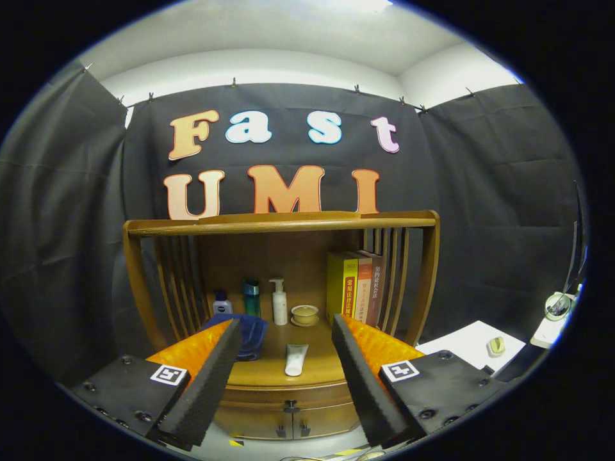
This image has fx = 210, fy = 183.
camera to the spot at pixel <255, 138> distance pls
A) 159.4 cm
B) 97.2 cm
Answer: B
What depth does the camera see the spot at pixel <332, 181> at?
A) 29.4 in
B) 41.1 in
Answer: B
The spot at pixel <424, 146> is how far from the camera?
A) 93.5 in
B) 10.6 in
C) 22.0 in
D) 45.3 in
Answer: D
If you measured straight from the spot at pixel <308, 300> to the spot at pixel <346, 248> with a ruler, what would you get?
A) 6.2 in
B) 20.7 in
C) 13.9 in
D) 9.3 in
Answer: D
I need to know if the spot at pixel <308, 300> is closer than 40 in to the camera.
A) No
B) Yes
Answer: B
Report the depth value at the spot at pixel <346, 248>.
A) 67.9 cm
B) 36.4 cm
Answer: A
